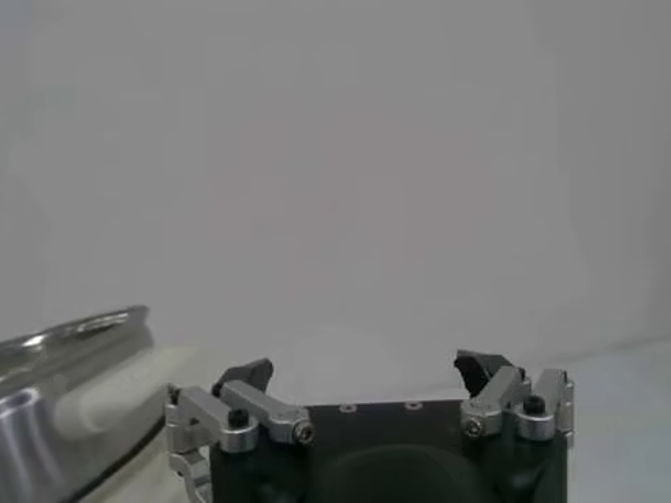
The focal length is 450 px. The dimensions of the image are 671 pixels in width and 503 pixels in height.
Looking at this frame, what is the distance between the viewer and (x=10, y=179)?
62.4 centimetres

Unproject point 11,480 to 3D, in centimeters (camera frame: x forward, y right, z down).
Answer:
(22.3, -16.2, 11.5)

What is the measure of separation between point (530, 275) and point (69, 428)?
0.489 metres

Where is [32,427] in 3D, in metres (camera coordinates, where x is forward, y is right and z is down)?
(0.231, -0.157, 0.091)

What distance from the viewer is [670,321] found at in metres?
0.527

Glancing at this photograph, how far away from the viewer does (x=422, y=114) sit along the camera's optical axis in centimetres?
52.6

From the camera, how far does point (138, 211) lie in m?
0.601

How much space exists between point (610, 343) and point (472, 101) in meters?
0.338

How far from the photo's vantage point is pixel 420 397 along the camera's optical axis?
581mm

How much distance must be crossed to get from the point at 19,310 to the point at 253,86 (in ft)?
1.531

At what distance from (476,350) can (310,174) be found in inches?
11.92

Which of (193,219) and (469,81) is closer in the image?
(469,81)

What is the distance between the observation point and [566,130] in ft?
1.661

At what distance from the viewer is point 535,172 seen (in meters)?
0.519

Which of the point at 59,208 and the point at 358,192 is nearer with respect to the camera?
the point at 358,192

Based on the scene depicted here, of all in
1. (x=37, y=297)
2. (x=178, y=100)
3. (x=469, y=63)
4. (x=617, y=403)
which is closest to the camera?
(x=617, y=403)

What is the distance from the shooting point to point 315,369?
597 millimetres

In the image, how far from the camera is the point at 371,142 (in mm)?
541

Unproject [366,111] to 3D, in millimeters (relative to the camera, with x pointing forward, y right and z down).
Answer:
(535, 37, -165)

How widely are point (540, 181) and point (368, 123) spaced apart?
21.2 centimetres

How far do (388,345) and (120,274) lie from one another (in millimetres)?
375

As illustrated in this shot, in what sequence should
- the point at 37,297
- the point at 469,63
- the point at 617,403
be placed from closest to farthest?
1. the point at 617,403
2. the point at 469,63
3. the point at 37,297

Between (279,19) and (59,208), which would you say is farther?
(59,208)
